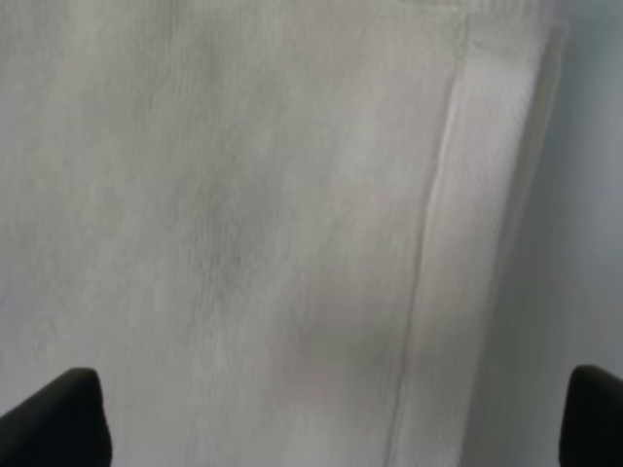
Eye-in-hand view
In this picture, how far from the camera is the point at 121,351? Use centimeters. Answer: 17.0
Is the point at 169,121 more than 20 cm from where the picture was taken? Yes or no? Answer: No
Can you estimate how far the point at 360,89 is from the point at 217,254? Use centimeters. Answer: 5.8
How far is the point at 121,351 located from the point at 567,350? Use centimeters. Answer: 12.4
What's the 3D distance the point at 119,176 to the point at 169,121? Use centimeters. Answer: 2.0
